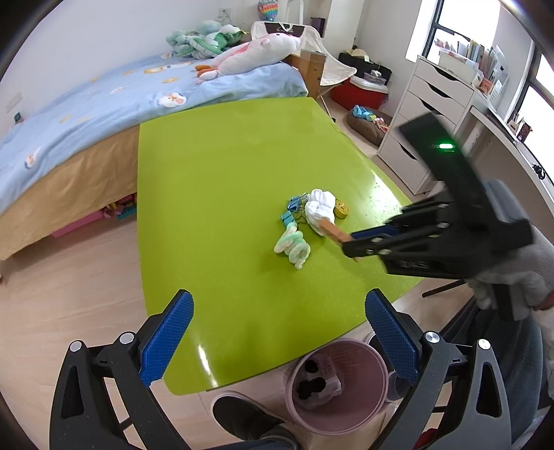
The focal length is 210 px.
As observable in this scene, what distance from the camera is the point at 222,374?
6.76 inches

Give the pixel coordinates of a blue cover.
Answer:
(104, 97)

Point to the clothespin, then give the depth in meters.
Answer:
(334, 231), 0.222 meters

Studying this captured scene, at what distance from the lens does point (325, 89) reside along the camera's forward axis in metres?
1.092

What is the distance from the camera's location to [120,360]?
0.162 ft

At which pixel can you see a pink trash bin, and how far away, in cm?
[338,384], 43.8 cm

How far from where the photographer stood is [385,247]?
160mm

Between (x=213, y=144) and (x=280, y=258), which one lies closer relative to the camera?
(x=280, y=258)

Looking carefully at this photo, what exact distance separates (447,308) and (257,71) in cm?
111.4

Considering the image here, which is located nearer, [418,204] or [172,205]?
[418,204]

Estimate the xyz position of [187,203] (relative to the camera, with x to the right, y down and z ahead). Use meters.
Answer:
(-0.132, -0.044, 0.283)

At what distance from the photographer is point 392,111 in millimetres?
1394

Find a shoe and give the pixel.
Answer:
(242,419)

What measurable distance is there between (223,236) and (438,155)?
23.9 centimetres

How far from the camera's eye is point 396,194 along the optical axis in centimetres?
36.2

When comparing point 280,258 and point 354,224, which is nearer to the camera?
point 280,258

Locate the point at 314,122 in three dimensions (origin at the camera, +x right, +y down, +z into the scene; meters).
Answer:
(0.087, -0.275, 0.468)

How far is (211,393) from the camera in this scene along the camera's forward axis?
43.2 centimetres

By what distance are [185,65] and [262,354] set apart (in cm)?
120.1

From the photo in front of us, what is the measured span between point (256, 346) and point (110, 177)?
0.644 meters

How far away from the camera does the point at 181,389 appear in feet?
0.530
